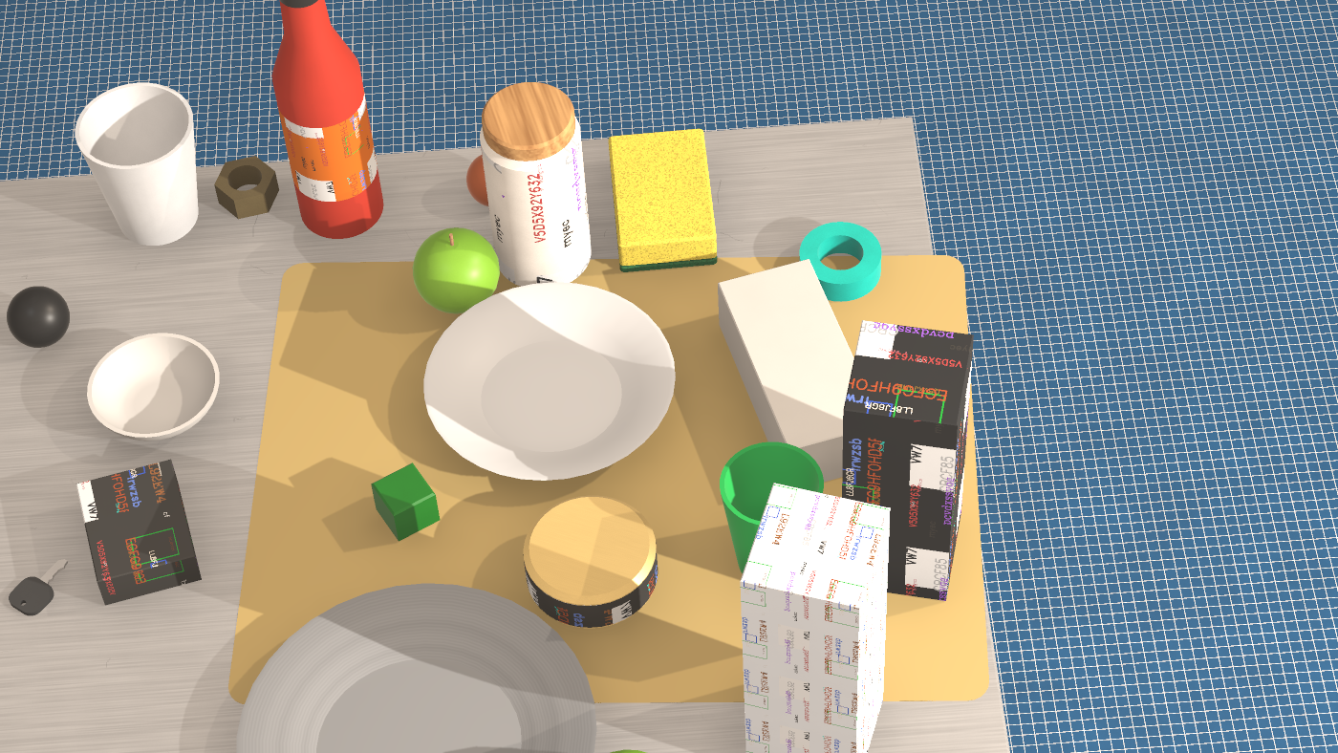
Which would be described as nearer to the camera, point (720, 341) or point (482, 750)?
point (482, 750)

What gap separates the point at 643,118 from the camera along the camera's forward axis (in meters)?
3.275

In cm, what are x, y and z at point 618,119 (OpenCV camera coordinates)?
(-5.7, -29.3, 327.6)

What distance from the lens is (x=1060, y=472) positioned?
294.4cm

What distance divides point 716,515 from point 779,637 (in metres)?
0.255

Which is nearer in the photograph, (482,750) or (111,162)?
(482,750)

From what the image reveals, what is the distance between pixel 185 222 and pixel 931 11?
1510 mm

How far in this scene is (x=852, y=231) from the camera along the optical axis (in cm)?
200.1

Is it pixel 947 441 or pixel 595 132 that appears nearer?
pixel 947 441

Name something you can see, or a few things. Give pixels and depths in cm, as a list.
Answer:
- can [591,561]: 181.7 cm
- nut [242,177]: 207.0 cm

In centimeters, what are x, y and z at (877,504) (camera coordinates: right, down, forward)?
(12.8, 7.8, 176.1)

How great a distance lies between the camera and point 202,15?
3.408m

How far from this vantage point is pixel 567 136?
189.8cm

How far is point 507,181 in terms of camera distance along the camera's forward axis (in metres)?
1.913

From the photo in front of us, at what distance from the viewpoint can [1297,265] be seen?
10.180 ft

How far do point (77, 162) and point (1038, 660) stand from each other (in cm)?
124.9

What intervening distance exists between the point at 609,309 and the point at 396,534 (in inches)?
8.84

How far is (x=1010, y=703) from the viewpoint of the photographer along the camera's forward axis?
2775 millimetres
